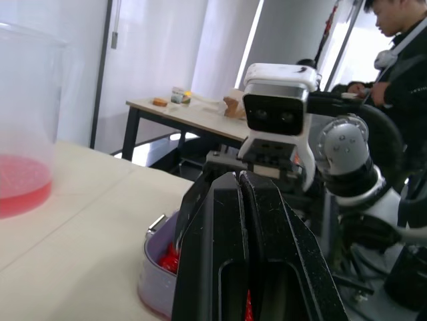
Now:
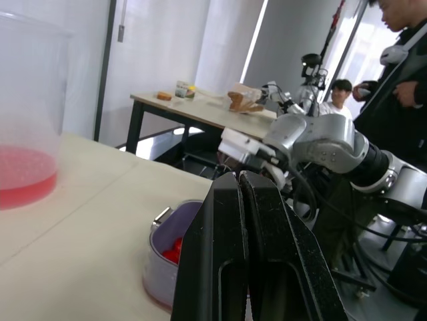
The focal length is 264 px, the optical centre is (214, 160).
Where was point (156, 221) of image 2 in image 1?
[151, 228]
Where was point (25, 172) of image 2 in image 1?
[19, 181]
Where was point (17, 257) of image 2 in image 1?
[10, 268]
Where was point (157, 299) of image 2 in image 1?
[152, 307]
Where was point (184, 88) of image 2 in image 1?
[180, 94]
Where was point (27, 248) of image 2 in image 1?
[21, 258]
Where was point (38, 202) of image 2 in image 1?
[32, 211]
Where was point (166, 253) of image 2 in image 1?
[161, 261]
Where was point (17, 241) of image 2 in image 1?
[10, 251]
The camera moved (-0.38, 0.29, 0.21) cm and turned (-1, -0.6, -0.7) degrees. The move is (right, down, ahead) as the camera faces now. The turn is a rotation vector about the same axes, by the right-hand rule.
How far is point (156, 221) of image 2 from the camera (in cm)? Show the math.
Same point in image 1: (151, 228)
Lens distortion: small
Without the rotation = (151, 228) rotated by (1, 0.6, 0.7) degrees = (153, 222)
Parallax in x = 153 - 156 = -3 px, too small to triangulate
Depth by eye: about 31.5 cm
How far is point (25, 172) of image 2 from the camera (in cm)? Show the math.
Same point in image 1: (19, 181)
Lens distortion: small
Without the rotation = (19, 181) rotated by (1, 0.6, 0.7) degrees = (23, 174)
Parallax in x = 23 - 25 = -2 px, too small to triangulate
Depth by eye: about 39.2 cm
